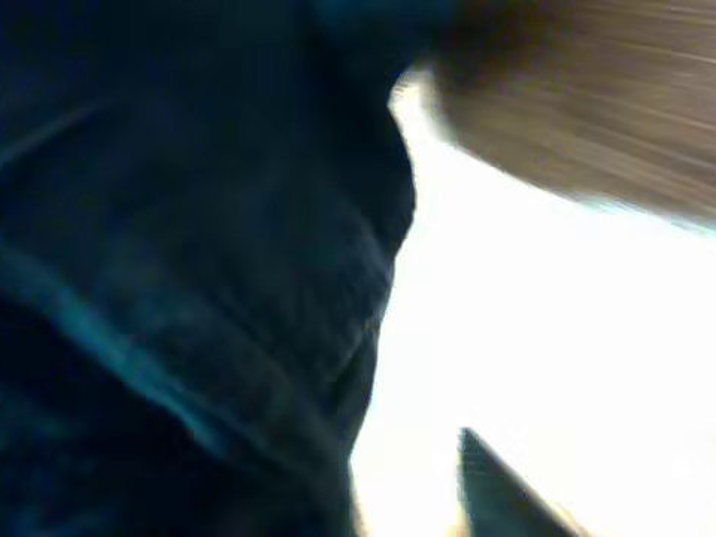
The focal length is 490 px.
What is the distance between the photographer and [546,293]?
171 millimetres

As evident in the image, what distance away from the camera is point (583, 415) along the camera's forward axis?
164 mm

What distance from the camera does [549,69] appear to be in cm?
16.0

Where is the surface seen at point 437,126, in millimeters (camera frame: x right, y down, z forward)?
(35, -62, 210)

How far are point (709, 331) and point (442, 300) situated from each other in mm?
111

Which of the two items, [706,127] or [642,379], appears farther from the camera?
[642,379]

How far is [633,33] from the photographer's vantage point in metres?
0.135

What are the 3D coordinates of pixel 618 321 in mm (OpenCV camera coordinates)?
(83, 17, 149)

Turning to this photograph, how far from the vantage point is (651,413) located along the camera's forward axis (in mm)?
144

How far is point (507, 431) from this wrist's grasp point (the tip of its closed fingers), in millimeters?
121

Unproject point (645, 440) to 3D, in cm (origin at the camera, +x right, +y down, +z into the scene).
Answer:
(9.0, 5.4, 14.6)

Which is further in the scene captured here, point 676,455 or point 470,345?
point 470,345

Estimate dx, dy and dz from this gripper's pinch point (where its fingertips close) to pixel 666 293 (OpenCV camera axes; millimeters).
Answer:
(85, -27, 41)

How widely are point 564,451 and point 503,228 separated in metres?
0.085

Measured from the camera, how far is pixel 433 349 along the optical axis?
0.232 meters

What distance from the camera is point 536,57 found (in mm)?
164

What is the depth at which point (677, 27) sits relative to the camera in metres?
0.125

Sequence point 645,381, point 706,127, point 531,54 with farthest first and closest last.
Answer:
point 531,54 > point 645,381 > point 706,127

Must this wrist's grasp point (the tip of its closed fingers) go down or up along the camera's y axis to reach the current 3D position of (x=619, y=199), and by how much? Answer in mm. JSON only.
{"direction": "up", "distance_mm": 56}

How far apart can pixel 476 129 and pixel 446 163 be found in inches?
0.85

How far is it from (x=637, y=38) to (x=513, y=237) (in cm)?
7.5

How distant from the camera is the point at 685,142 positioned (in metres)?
0.127

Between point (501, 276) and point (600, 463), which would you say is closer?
point (600, 463)

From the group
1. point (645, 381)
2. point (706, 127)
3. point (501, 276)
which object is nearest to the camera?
point (706, 127)

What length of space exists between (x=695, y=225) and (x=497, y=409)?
10.7 centimetres

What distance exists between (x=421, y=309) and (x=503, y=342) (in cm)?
5.3
